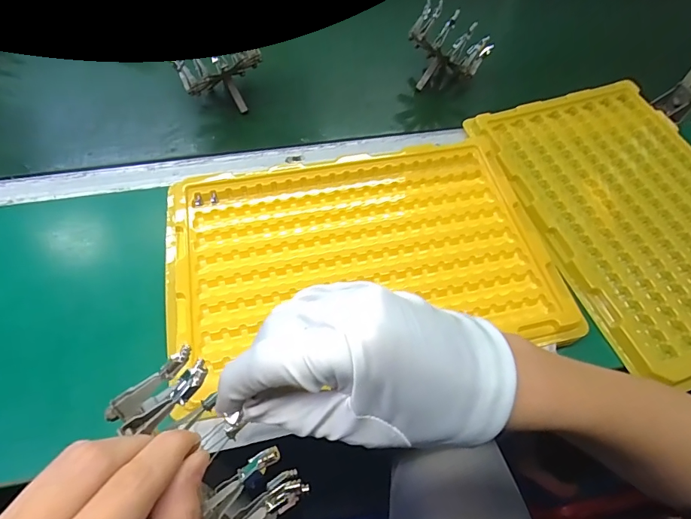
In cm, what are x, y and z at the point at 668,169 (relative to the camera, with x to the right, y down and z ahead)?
(38.5, -10.8, 50.5)

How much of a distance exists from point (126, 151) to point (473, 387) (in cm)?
51.3

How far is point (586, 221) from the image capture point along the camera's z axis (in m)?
0.470

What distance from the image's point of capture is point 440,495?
0.505m

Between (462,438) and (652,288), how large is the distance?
367mm

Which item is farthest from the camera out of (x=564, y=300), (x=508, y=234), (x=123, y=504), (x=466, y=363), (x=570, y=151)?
(x=570, y=151)

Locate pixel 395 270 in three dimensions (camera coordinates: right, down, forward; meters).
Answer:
(0.049, 0.011, 0.416)

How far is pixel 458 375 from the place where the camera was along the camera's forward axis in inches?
7.08

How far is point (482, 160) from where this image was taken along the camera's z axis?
491 millimetres

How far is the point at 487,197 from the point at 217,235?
294 millimetres

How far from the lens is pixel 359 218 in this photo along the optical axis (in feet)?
1.497

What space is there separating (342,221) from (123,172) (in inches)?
10.71

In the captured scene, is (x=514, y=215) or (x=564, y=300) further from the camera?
(x=514, y=215)

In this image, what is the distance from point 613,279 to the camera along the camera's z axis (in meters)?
0.442

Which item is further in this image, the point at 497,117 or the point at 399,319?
the point at 497,117

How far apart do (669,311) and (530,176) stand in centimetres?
20.2

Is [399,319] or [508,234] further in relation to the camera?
[508,234]

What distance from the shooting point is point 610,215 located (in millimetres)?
476

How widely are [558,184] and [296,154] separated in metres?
0.316

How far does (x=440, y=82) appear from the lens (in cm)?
62.5

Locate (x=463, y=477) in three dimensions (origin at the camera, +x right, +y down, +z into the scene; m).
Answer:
(0.146, 0.271, 0.521)

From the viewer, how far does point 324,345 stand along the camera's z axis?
0.166 meters

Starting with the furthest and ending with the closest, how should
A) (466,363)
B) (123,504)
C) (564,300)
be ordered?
1. (564,300)
2. (466,363)
3. (123,504)
